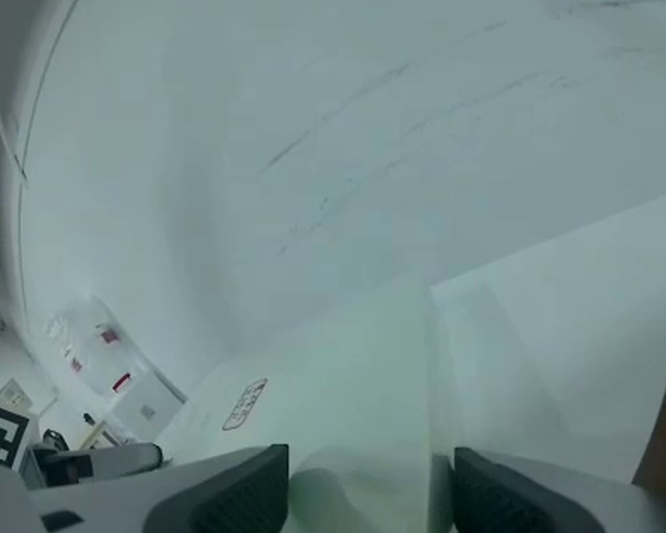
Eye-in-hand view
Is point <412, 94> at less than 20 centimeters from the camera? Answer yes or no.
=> No.
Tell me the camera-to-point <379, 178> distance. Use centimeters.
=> 49.1 centimeters.
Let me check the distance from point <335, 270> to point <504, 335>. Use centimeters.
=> 44.1 centimeters.
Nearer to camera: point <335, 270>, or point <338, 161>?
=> Point <338, 161>.
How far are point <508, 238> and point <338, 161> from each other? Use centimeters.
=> 36.4 centimeters.
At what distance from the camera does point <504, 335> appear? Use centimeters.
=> 17.1 centimeters.
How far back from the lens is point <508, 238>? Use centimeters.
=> 44.5 centimeters.
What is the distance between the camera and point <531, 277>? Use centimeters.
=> 21.5 centimeters.
